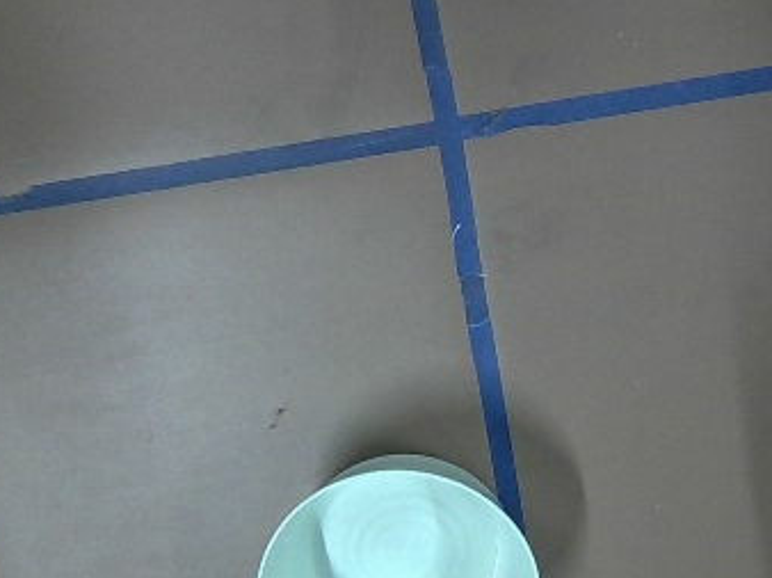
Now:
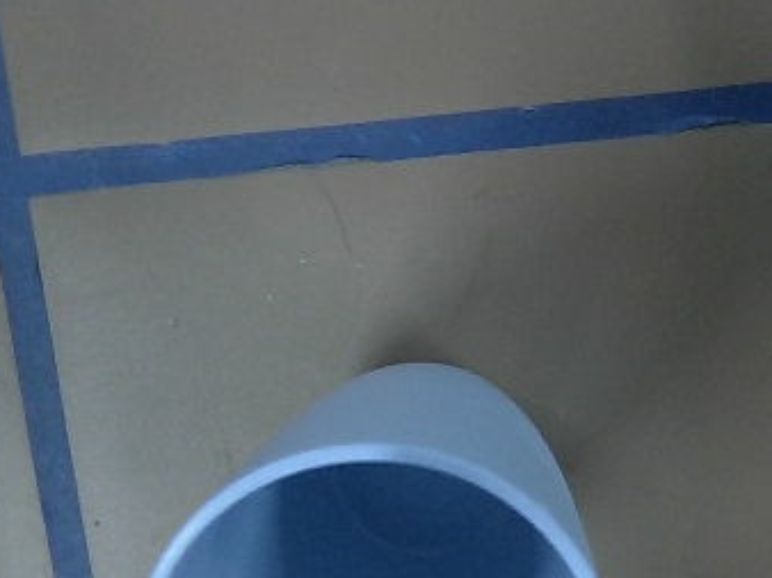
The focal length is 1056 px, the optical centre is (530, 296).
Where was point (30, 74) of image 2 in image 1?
out of view
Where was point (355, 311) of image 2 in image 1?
out of view
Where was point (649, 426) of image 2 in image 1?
out of view
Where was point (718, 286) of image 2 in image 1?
out of view
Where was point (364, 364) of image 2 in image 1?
out of view
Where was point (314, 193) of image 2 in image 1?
out of view
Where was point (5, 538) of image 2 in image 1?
out of view
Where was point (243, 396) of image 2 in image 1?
out of view
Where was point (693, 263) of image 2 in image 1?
out of view
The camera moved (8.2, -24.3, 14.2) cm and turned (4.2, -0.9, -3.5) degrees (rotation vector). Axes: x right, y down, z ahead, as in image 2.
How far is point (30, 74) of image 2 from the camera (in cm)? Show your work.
Same point in image 1: out of view, so can't triangulate
Estimated depth ≈ 25.1 cm
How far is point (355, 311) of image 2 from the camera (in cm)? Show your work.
Same point in image 1: out of view, so can't triangulate
Estimated depth ≈ 26.2 cm
